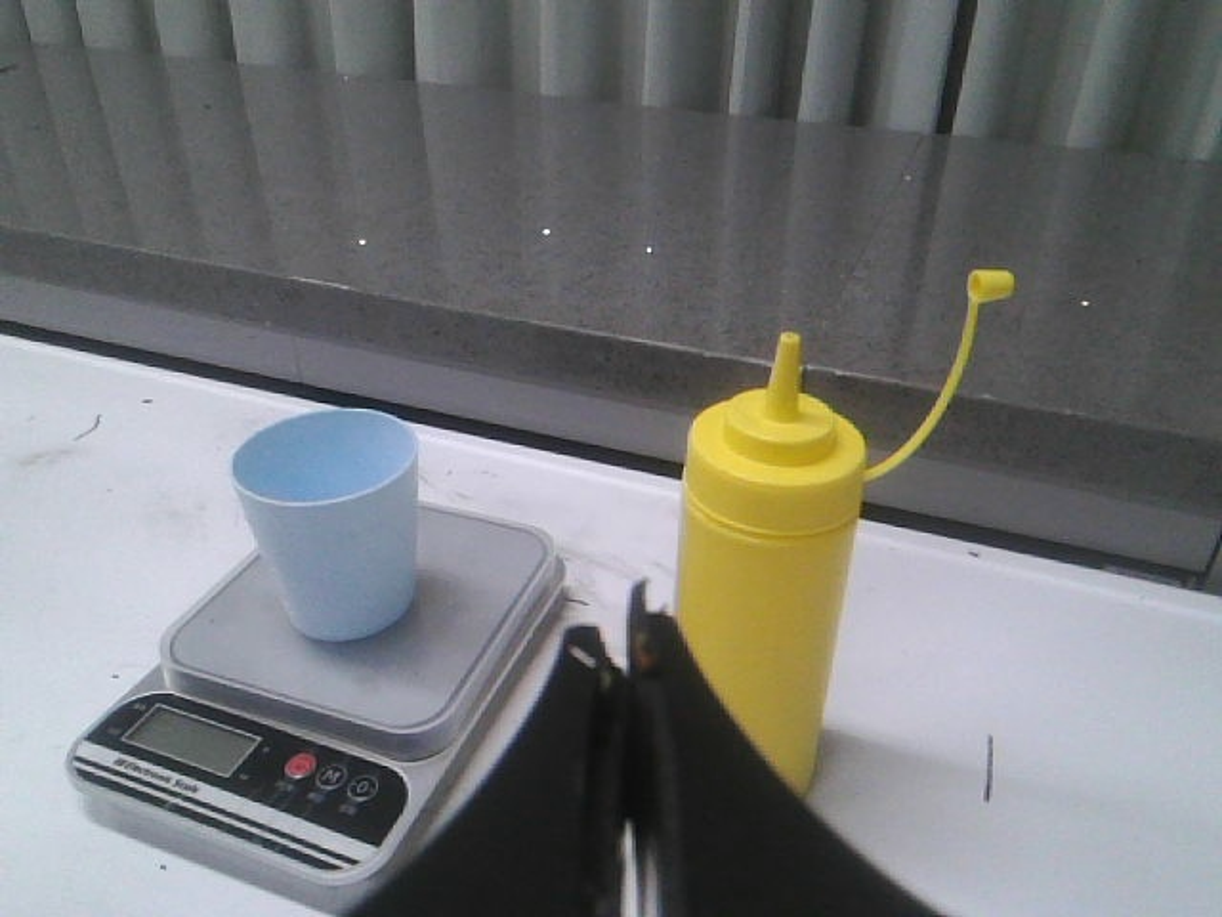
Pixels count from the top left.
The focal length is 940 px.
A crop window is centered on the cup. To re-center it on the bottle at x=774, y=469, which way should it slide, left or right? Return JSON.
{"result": "right"}
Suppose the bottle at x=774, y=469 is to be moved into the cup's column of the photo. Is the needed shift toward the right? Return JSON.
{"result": "no"}
